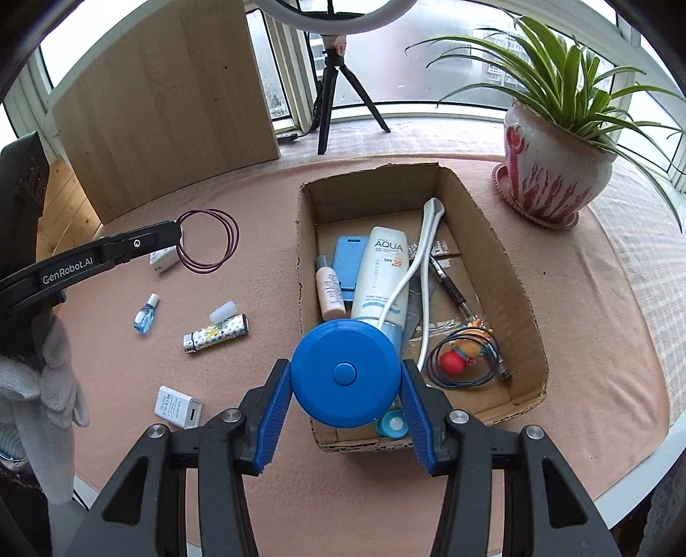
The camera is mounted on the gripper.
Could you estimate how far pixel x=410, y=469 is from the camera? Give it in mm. about 179 mm
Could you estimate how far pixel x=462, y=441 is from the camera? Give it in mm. about 65 mm
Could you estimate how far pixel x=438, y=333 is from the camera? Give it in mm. about 228 mm
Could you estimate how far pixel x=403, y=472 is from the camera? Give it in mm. about 179 mm
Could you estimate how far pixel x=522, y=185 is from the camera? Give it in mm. about 259 mm
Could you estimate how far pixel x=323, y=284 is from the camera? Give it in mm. about 238 mm
